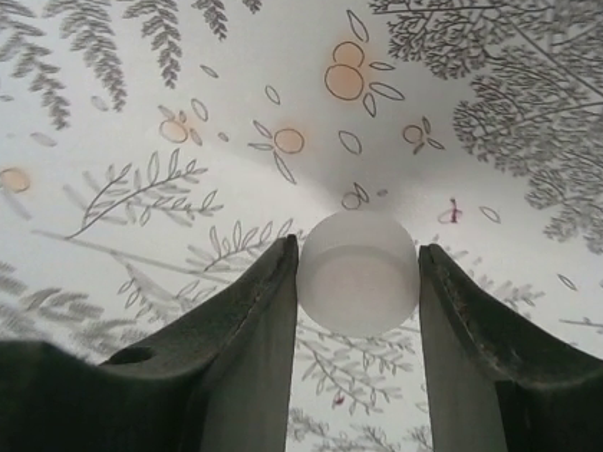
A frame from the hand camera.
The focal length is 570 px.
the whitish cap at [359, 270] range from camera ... 13.6 cm
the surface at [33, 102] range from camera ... 17.1 cm
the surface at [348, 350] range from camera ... 20.4 cm
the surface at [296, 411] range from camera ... 22.4 cm
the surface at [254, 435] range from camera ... 9.0 cm
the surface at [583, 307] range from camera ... 18.0 cm
